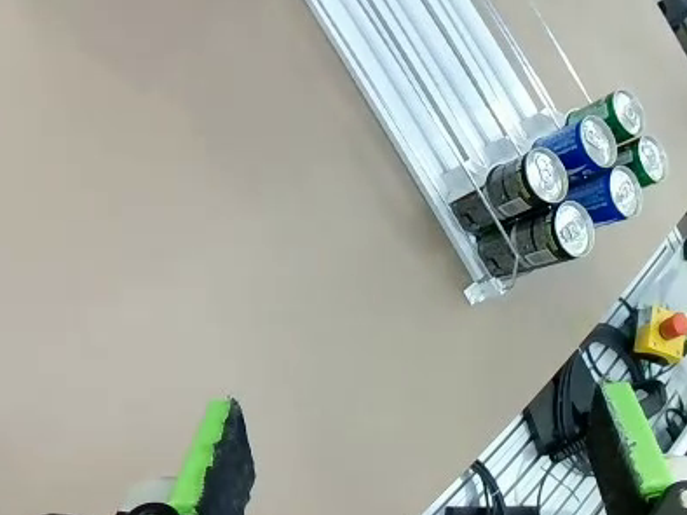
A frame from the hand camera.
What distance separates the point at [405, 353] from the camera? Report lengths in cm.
57.9 cm, roughly.
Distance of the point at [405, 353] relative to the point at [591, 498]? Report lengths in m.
About 0.485 m apart.
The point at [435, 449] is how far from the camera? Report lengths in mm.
Maybe 574 mm.
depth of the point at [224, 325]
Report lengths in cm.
I'd estimate 50.4 cm.
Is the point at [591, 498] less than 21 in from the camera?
No.
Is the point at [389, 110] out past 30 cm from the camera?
Yes.
